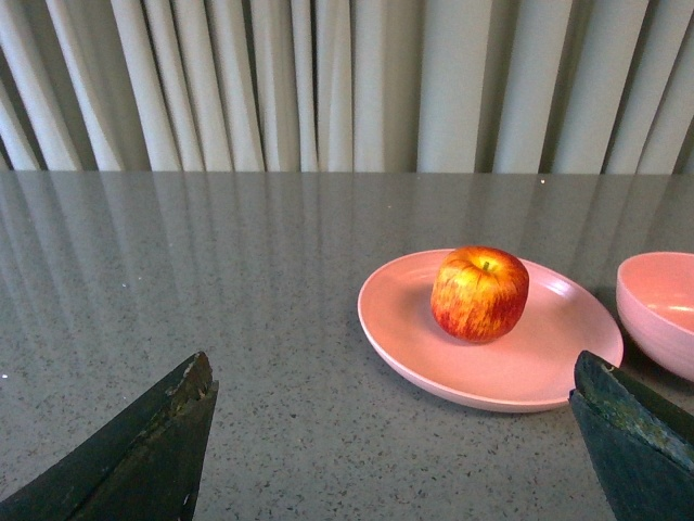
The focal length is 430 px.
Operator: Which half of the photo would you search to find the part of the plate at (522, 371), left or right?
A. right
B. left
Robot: A.
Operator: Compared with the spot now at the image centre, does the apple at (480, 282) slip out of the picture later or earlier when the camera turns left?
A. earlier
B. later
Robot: A.
